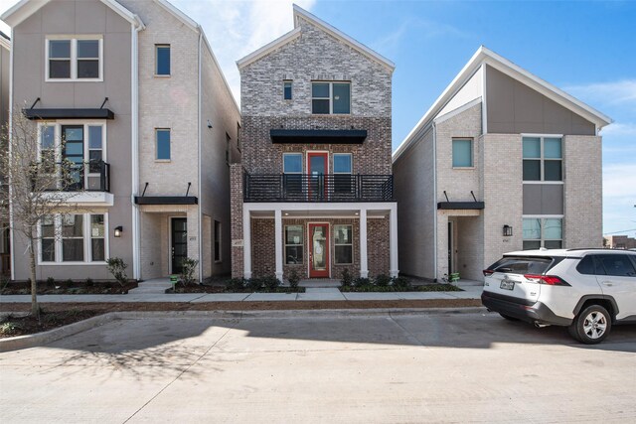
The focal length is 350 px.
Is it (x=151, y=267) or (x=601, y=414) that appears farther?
(x=151, y=267)

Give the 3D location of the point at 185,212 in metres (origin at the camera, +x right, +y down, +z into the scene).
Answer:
(-5.32, 0.04, 14.09)

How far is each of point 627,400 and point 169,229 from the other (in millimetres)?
14423

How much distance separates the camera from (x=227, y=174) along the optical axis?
17828 millimetres

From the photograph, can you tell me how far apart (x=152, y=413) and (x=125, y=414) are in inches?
11.5

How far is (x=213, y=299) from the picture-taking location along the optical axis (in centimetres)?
1028

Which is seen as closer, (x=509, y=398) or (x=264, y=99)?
(x=509, y=398)

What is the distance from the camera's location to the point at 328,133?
552 inches

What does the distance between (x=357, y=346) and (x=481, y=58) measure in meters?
12.8

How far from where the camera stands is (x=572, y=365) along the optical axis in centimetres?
538

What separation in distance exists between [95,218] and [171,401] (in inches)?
433

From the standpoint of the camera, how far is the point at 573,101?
1372 centimetres

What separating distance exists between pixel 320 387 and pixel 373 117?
1215 cm

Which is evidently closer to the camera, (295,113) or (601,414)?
(601,414)

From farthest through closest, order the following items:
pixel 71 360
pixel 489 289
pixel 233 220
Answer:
1. pixel 233 220
2. pixel 489 289
3. pixel 71 360

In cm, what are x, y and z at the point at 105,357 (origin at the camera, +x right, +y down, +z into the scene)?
(-352, 242, 583)

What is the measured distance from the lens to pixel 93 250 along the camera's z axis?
42.3ft

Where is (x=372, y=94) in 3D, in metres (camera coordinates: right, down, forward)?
(2.29, -4.95, 14.84)

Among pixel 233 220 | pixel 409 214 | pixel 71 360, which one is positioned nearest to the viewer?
pixel 71 360

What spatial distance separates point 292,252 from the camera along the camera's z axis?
14.8m

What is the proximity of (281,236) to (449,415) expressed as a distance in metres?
10.2

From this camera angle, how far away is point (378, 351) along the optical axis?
6.16 metres

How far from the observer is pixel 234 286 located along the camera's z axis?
38.9 feet
